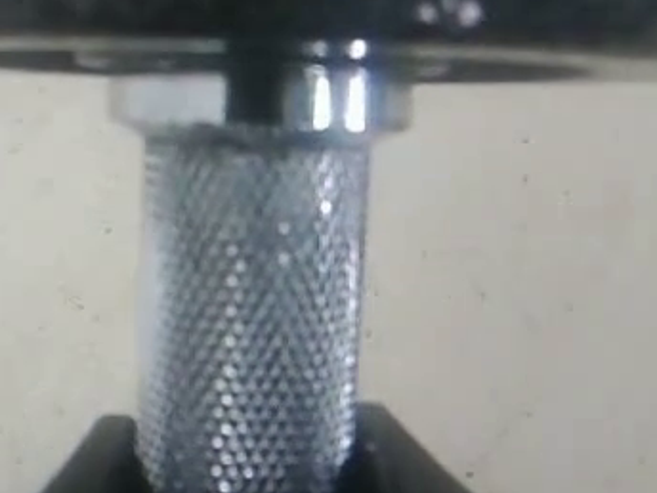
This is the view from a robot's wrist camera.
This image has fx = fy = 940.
Question: What distance separates pixel <466, 134> from the camera?
Answer: About 0.198m.

Question: Compare pixel <451, 440> with pixel <356, 488>: which one is closer to the camera?
Answer: Pixel <356, 488>.

Question: What depth would a depth sensor at the camera report for pixel <287, 130>?
Answer: About 0.090m.

Question: Which object, pixel <482, 352> or pixel <340, 279>, has more distance to the camera?
Answer: Pixel <482, 352>.

Question: Estimate the distance from the camera to pixel <466, 302>.
Answer: About 0.191m.

Question: Now find how far pixel <356, 488> is from pixel <287, 130>.
Answer: About 0.040m.

